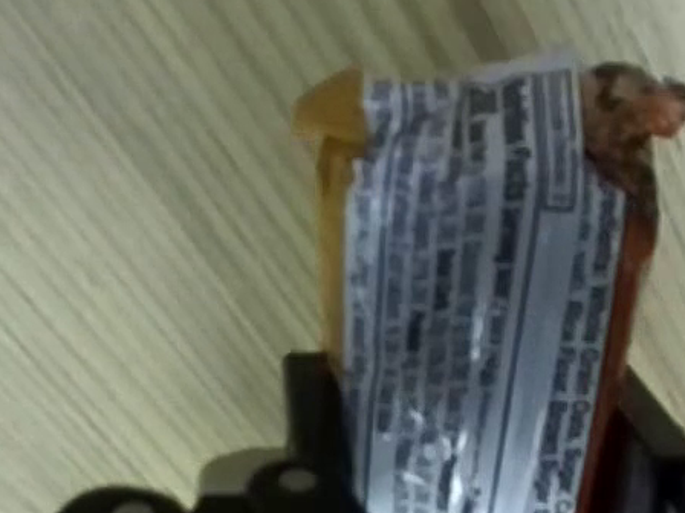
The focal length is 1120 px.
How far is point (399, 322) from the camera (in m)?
0.144
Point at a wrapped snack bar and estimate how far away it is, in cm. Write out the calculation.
Position in the image: (470, 316)
Edges: (322, 343), (624, 367)
Apparent size = √((624 - 322)² + (367 - 343)²) = 303 px
Physical size ≈ 3.9 cm
Depth = focal length · physical size / apparent size = 1120 · 3.9 / 303 = 14.4 cm
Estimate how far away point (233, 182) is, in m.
0.211
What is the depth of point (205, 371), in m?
0.235
